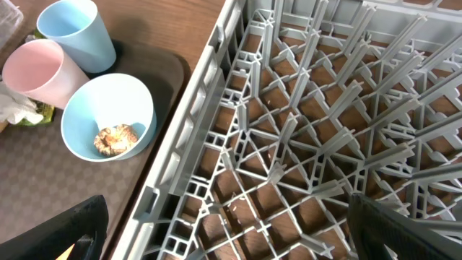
Question: If the white napkin @ <18, 107> were dragged vertically to the bottom of the photo, would the bottom-left quarter contain it?
Answer: Yes

Question: Is the white napkin @ <18, 107> closer to the image's left edge than to its right edge?
Answer: Yes

Question: Quick one, camera's view: which side of the pink cup @ <42, 74> is closer to the gripper, right or left?
Answer: Right

Question: Splitting the photo down the middle, which half would be safe to throw away if the light blue cup @ <111, 102> is needed, right or left?
Answer: Right

